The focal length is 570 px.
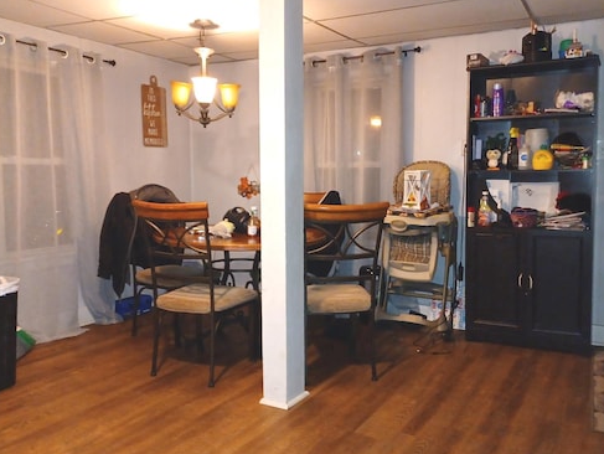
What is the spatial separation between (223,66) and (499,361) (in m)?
3.57

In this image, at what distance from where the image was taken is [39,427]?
2.77m

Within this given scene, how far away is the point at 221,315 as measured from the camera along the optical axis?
4.11 metres

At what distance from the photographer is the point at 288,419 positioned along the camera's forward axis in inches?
112

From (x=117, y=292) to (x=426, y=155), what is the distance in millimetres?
2648

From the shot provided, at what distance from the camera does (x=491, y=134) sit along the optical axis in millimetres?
4280

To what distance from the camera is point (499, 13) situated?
12.2 feet

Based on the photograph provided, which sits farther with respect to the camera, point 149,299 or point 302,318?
point 149,299

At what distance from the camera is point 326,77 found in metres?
4.75

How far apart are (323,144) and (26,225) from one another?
7.68 feet

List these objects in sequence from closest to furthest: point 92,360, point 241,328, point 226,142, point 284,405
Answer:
point 284,405, point 92,360, point 241,328, point 226,142

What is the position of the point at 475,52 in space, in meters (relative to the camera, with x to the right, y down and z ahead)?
(1.31, -1.31, 4.29)

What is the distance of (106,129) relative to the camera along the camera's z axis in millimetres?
4580

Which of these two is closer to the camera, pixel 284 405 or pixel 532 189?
pixel 284 405

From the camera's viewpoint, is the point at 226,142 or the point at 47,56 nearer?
the point at 47,56

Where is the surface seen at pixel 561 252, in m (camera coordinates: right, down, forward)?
(1.73, 0.17, 3.79)

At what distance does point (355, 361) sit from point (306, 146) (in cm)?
195

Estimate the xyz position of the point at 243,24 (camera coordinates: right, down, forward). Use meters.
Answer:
(-0.40, -1.40, 3.95)

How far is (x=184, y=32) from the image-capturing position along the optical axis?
420 centimetres

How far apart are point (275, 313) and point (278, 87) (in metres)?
1.14

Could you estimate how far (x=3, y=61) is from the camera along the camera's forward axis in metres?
3.84

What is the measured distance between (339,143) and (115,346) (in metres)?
2.32

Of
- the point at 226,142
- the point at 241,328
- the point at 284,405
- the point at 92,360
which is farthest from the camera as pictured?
the point at 226,142
